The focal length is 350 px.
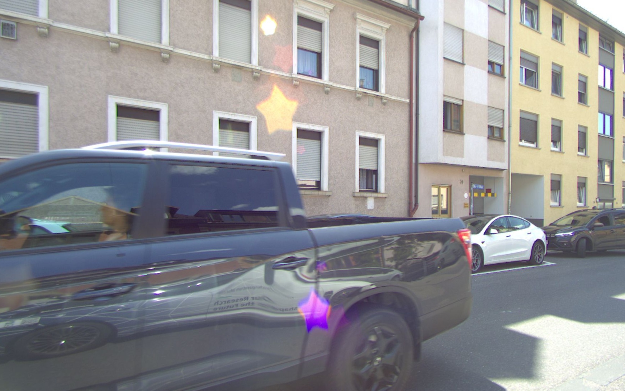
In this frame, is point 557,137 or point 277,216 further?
point 557,137

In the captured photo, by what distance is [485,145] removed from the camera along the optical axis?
14780 mm

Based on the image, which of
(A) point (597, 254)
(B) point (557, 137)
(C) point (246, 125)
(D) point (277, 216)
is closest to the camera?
(D) point (277, 216)

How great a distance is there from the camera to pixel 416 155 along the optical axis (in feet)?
43.6

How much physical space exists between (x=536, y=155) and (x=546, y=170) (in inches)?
44.4

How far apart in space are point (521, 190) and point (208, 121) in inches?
661

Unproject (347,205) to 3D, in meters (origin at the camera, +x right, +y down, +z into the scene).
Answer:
(0.26, 0.07, 2.65)

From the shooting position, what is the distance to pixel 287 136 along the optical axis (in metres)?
10.5

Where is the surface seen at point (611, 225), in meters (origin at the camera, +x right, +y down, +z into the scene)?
(10.60, 1.03, 12.59)

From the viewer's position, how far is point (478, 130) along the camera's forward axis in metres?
14.5

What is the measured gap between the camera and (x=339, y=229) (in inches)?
101

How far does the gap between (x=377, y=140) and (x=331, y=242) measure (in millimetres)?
10433

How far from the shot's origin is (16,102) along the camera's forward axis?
24.4 ft

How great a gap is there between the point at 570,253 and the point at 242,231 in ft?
47.1

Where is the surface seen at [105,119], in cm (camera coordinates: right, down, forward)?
(-477, -168, 815)

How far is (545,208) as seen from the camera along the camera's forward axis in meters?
18.2

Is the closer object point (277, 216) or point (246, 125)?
point (277, 216)

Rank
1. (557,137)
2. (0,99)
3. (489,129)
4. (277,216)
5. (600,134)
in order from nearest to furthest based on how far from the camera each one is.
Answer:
(277,216)
(0,99)
(489,129)
(557,137)
(600,134)

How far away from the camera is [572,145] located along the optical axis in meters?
19.8

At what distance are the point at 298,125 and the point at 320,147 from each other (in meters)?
1.02

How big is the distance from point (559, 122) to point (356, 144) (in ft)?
45.5

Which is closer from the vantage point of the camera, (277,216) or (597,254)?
(277,216)

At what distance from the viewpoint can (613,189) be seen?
22697 millimetres
